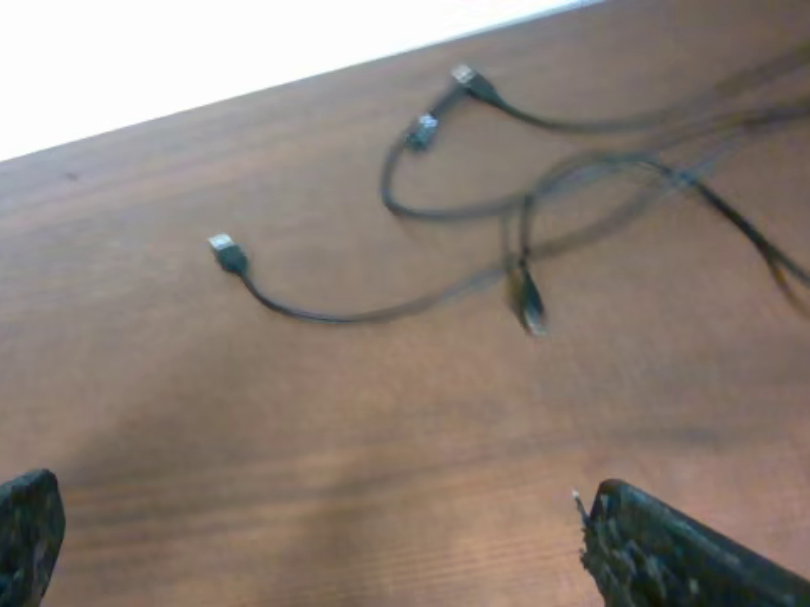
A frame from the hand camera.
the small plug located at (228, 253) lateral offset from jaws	Left: 6.4 centimetres
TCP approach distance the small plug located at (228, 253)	24.6 centimetres
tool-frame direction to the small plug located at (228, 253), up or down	Down
